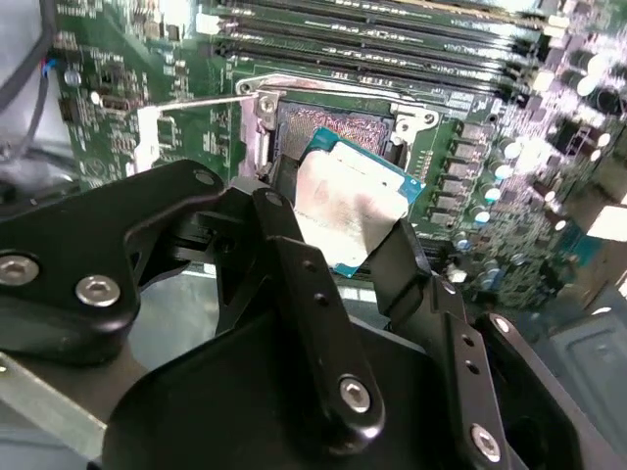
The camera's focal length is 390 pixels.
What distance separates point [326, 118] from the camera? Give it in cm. Approximately 19.8 centimetres
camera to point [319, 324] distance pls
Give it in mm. Approximately 74 millimetres
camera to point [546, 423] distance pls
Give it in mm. Approximately 90 millimetres
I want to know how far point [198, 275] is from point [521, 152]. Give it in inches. Approximately 8.1 inches
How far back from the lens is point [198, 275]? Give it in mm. Approximately 255 millimetres
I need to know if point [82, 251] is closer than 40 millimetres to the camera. No
